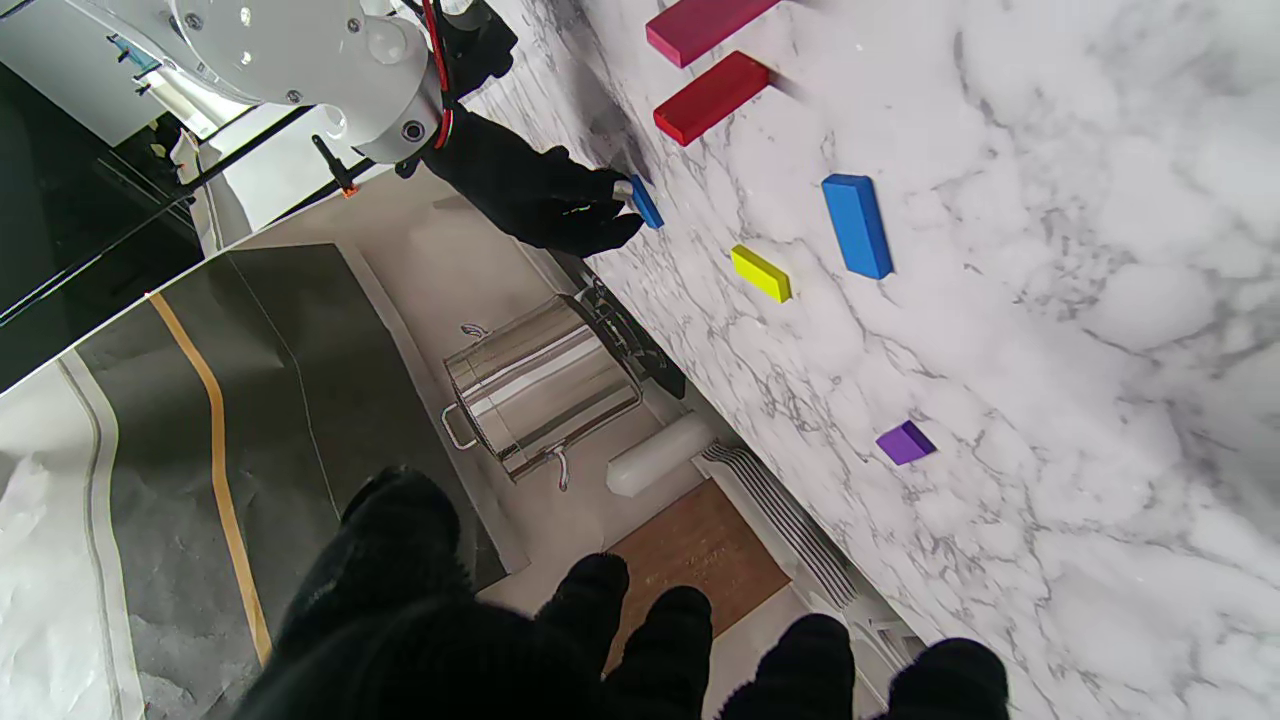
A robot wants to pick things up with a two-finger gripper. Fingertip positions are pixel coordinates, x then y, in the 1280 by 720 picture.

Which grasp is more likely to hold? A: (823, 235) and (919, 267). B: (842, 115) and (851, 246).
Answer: A

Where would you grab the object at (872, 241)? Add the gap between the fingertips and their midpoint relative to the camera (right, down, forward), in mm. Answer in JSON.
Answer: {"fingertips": [[824, 217], [903, 233]], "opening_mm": 43, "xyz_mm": [94, -64, 220]}

